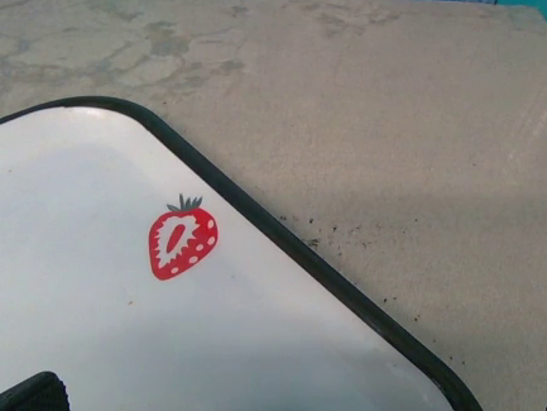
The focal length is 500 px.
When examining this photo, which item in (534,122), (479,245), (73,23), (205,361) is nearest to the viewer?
(205,361)

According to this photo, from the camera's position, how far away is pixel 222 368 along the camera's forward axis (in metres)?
0.178

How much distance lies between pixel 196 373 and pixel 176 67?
0.687 feet

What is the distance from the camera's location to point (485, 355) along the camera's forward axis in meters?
0.190

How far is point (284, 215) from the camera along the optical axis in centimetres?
23.7

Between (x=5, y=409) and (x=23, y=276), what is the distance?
0.137 m

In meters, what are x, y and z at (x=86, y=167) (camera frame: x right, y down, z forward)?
(-0.091, -0.018, 0.247)

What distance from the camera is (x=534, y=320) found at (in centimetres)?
20.2

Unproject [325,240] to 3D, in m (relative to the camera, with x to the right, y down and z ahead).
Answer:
(0.024, 0.016, 0.227)

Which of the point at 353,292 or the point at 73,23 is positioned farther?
the point at 73,23

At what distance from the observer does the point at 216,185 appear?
9.12 inches

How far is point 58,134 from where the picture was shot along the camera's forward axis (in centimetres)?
25.6

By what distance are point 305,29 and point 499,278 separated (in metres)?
0.235

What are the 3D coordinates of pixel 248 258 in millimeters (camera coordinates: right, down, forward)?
(-10, 23, 209)

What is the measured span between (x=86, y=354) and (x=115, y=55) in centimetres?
21.3

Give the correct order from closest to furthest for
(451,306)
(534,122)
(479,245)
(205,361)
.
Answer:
(205,361)
(451,306)
(479,245)
(534,122)

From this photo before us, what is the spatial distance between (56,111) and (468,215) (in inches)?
8.44

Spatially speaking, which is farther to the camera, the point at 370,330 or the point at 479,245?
the point at 479,245

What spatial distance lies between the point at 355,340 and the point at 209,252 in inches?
2.84

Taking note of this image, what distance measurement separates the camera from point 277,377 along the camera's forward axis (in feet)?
0.579

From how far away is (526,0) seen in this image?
438 millimetres

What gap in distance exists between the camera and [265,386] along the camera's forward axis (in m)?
0.174

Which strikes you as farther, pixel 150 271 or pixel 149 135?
pixel 149 135
